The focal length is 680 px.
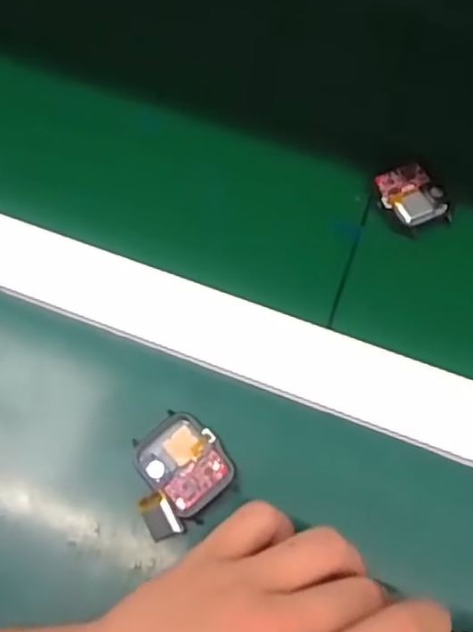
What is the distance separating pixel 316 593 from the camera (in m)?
0.26

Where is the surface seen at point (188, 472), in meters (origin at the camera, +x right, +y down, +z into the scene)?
(-0.024, 0.074, 0.325)

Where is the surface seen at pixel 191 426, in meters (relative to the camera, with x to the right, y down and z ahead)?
(-0.023, 0.054, 0.334)

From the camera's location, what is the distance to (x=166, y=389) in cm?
81.9

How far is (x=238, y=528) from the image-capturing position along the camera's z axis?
29.0 centimetres

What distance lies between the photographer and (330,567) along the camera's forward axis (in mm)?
274

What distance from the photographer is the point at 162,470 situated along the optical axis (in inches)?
12.76

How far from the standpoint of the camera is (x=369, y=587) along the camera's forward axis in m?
0.27

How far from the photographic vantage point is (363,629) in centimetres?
24.8

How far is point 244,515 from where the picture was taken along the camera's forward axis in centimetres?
29.2

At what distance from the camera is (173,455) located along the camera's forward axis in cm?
33.1
